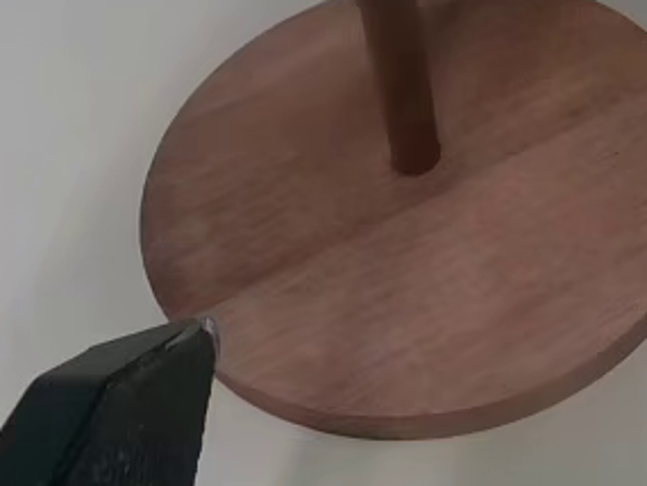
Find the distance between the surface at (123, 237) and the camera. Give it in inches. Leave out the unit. 10
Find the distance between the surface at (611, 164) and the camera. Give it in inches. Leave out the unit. 8
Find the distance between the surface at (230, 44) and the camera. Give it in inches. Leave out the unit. 11
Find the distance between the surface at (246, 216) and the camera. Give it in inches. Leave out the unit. 9
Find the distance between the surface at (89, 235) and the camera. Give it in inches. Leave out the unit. 10
